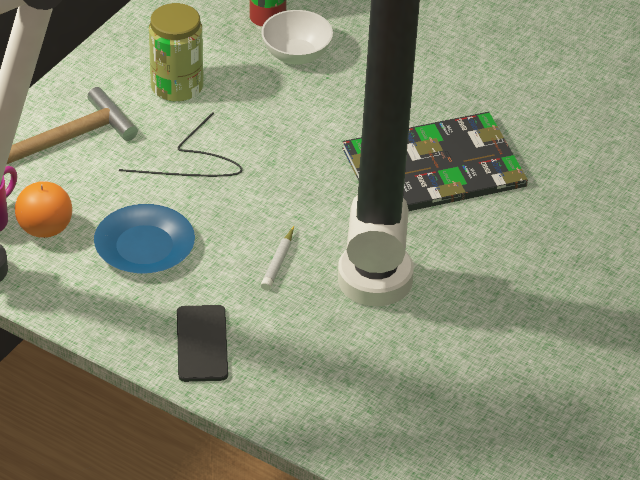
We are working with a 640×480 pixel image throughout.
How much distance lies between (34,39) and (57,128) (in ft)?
1.728

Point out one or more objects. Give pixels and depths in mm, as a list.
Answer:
- bowl (297, 36): 3995 mm
- hammer (78, 127): 3804 mm

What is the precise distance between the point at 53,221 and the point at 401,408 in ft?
1.936

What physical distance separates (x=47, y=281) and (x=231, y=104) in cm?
47.1

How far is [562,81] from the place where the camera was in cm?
393.9

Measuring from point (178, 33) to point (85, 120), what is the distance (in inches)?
7.68

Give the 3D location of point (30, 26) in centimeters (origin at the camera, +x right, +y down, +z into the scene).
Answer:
(-37.8, -27.9, 326.0)

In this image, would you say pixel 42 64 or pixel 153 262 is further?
pixel 42 64

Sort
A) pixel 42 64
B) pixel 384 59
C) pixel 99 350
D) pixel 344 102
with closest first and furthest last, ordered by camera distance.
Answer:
1. pixel 384 59
2. pixel 99 350
3. pixel 344 102
4. pixel 42 64

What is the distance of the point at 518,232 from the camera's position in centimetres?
368.6

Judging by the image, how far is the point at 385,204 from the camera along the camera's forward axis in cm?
345.8

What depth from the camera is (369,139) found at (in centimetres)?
338.7

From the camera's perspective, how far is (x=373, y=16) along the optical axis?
10.660 ft

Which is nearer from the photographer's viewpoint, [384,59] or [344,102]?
[384,59]

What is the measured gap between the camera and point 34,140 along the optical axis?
3775 millimetres

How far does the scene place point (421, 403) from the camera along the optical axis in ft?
11.270

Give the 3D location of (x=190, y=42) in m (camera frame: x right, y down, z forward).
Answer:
(-0.197, -0.301, 3.806)

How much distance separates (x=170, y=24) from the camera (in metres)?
3.803
